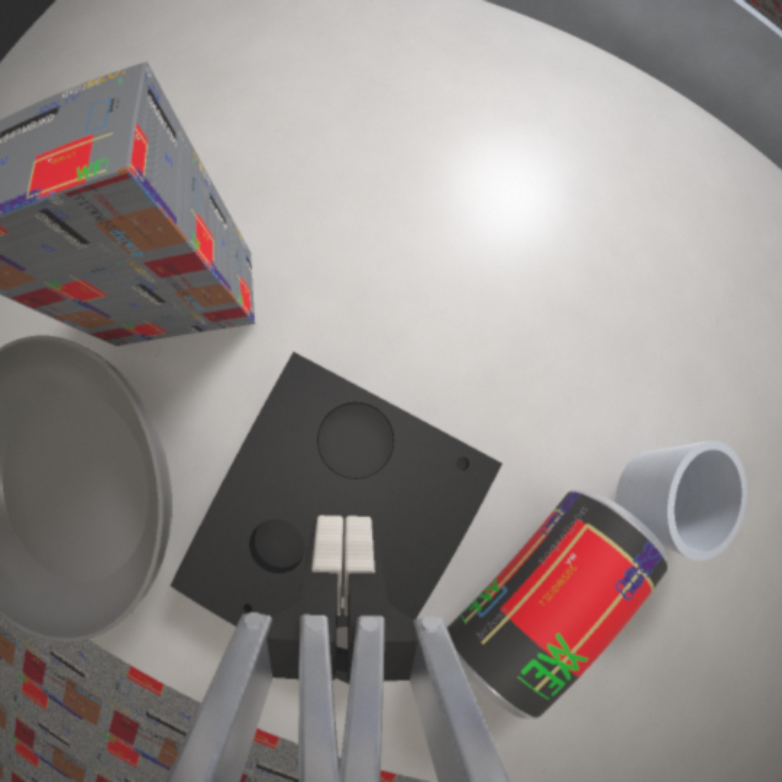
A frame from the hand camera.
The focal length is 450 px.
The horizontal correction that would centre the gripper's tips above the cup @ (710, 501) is 19.6 centimeters.
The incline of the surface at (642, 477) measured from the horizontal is 85°.
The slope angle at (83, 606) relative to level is 44°.
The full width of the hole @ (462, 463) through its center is 0.7 centimeters.
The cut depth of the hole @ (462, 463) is 0.4 centimeters.
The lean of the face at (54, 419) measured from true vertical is 90°.
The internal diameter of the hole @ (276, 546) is 2.9 centimeters.
